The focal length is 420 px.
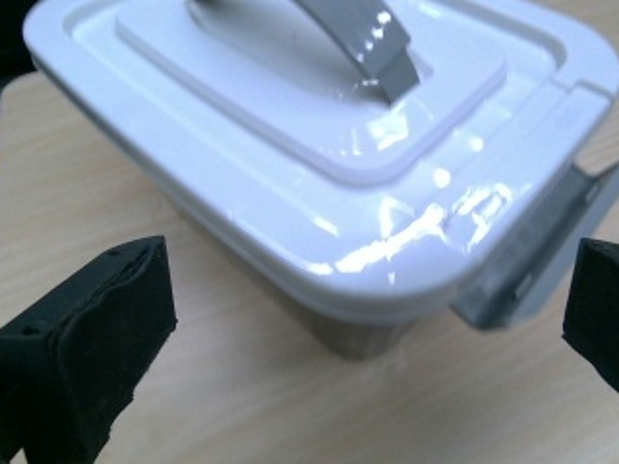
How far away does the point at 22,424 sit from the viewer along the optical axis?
0.063 metres

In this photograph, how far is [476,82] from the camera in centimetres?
15.5

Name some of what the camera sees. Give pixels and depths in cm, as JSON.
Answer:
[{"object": "lidded box", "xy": [327, 165], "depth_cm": 14.0}]

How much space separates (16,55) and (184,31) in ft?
5.624

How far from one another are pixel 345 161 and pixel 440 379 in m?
0.152

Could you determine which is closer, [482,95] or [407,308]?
[407,308]

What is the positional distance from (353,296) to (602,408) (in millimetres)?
189

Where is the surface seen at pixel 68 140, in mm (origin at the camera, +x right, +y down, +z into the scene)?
(-199, -76, 357)

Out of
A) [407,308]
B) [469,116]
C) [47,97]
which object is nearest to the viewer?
[407,308]

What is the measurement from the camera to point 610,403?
214 mm

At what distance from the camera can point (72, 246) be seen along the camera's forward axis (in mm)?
294

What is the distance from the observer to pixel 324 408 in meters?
0.225

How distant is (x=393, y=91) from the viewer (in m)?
0.150

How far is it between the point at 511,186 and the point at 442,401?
14.2 centimetres

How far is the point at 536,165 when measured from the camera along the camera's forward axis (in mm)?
133

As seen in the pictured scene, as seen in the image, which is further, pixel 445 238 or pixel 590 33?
pixel 590 33

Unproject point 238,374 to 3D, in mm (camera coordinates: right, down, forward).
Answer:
(-39, 80, 239)

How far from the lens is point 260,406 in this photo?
228mm
